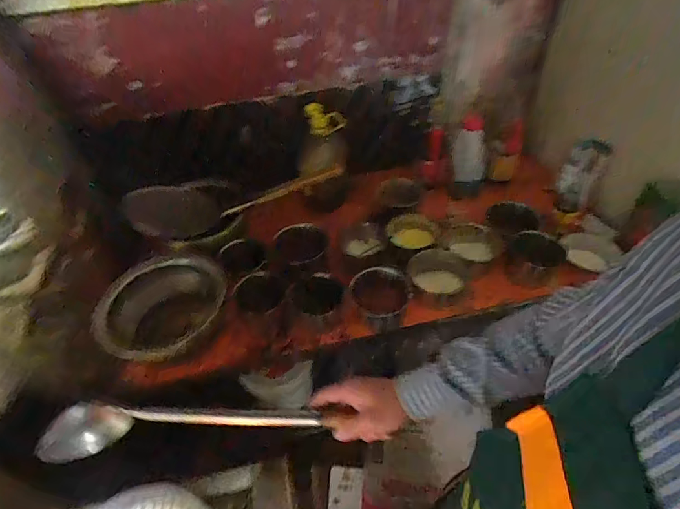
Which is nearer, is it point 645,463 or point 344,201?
point 645,463

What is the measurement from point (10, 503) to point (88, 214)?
81.6cm

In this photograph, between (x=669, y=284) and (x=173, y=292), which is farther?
(x=173, y=292)

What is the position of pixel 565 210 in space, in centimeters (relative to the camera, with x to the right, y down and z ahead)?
(69.6, -13.4, 122.8)

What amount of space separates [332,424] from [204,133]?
1.023 meters

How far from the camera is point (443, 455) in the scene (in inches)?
56.32

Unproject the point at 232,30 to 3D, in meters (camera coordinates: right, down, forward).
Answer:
(-0.264, -0.550, 0.979)

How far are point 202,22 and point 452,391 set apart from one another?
99.6 centimetres

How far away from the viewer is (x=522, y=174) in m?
1.338

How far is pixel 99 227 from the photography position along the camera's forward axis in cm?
102.6

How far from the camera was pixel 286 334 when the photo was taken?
1.007 m

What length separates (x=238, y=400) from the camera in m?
1.226

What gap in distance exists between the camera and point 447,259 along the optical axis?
1064 mm

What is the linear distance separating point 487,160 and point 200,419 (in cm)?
115.2

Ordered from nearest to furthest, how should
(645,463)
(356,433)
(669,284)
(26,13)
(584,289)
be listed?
(645,463)
(669,284)
(584,289)
(356,433)
(26,13)

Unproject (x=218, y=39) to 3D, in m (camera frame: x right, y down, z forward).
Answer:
(-0.311, -0.549, 1.017)

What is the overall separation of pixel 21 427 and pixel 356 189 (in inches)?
46.65

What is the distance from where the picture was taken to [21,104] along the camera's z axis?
960 mm

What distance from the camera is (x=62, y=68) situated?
1032mm

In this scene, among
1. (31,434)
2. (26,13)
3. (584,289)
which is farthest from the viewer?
(31,434)

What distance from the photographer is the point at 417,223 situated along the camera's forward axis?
1.194 m

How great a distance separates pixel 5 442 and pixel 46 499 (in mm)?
201

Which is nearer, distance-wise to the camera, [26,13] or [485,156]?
[26,13]
